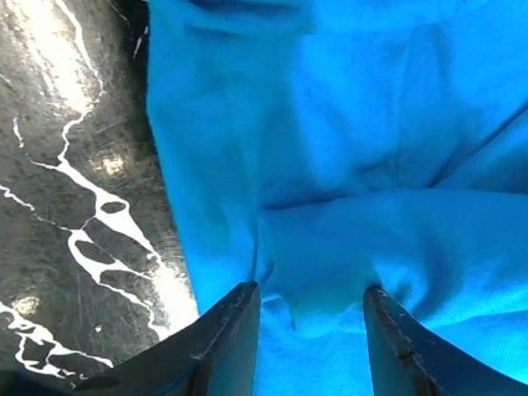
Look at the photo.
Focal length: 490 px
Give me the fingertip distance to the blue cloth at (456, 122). Around 7.3 cm
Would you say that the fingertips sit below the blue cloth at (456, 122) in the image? Yes
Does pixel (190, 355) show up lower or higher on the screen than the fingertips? Lower
